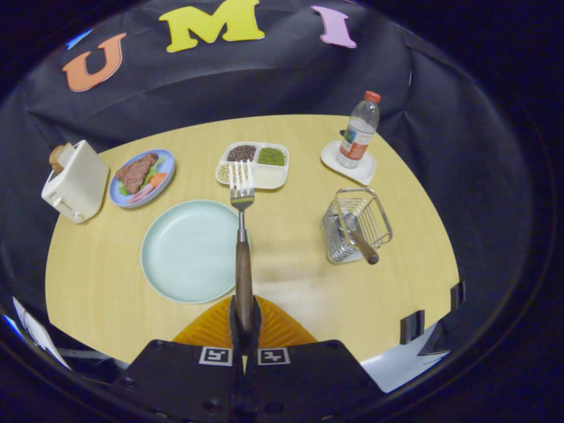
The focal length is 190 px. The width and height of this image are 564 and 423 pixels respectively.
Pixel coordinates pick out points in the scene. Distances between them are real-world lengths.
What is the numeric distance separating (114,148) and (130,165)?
0.315 m

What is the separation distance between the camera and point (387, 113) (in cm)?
67.2

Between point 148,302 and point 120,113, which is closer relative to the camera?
point 148,302

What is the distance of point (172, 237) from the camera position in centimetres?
31.1

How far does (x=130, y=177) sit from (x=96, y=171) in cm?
13.7

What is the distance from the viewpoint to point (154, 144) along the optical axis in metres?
0.498

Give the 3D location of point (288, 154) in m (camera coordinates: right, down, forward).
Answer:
(0.020, -0.158, 0.440)

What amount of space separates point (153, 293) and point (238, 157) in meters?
0.392

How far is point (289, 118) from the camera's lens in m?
0.582

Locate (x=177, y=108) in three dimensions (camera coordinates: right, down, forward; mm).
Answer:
(-367, -450, 520)

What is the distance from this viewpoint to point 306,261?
31.2 centimetres

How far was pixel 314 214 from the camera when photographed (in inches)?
14.34

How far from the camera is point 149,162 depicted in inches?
15.62

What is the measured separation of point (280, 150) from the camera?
1.513 feet

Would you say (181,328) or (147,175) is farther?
(147,175)

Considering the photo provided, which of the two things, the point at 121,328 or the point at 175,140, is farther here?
the point at 175,140

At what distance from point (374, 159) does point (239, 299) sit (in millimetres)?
486

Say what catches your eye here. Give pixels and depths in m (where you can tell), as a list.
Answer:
- round wooden table (105,282): 0.239 m
- pale green plate (181,258): 0.292 m
- white toaster (76,182)
- water bottle (359,132)
- fork (242,235)
- wire cutlery holder (340,232)
